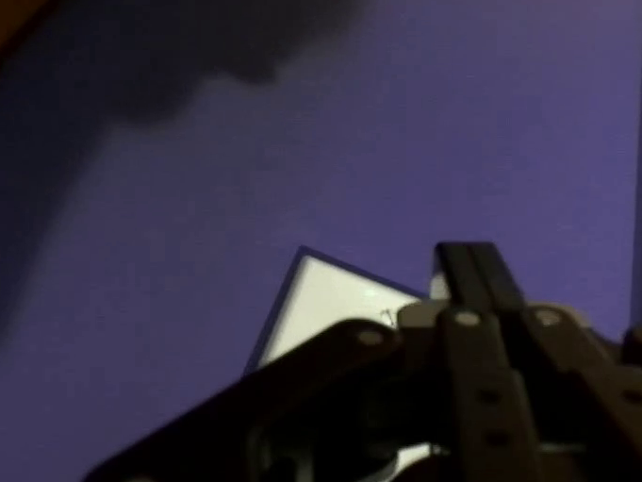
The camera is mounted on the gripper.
Prompt: From this vantage point, how far off is the plate at (326, 298)?
Response: 26.8 centimetres.

Prompt: Between the spot at pixel (96, 416) and the spot at pixel (262, 3), what's closest to the camera?
Response: The spot at pixel (96, 416).

Prompt: Camera-to-spot at pixel (44, 470) range?
Response: 22.1 centimetres.

